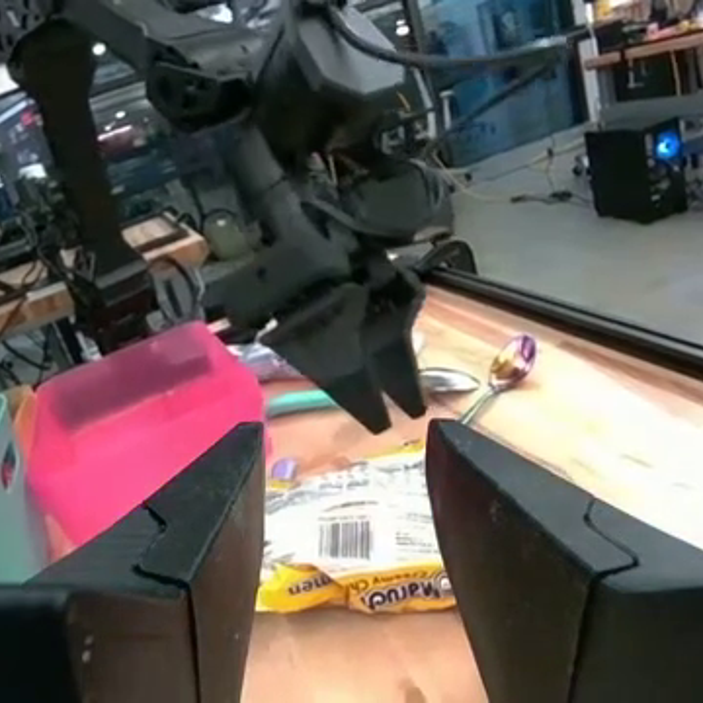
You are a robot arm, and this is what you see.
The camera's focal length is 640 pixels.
Input: How much approach distance remains between the fingertips and the packet near x=350, y=557 (meters)?
Output: Projected onto the approach axis, the distance from the fingertips to the packet near x=350, y=557 comes to 0.168 metres.
Input: wrist cam: the packet near x=350, y=557 above or below the jaws' center line, how far
[meters]
Output: Aligning the fingers with the packet near x=350, y=557, as seen in the wrist camera, takes a vertical move of 0.156 metres down.
